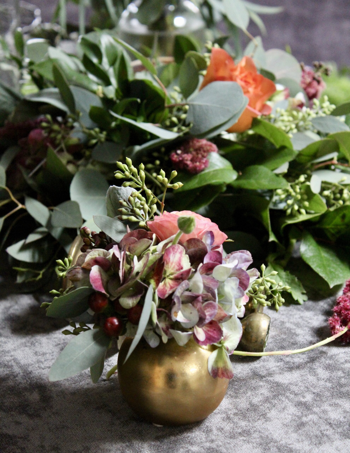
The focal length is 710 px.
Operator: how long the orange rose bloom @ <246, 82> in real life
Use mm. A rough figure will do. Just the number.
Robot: 83
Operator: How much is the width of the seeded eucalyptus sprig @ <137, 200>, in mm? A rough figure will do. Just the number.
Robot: 46
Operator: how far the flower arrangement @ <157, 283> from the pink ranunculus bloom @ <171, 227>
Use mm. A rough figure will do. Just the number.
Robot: 47
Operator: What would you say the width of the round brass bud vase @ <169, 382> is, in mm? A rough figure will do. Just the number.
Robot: 75
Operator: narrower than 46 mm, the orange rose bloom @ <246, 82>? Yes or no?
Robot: No
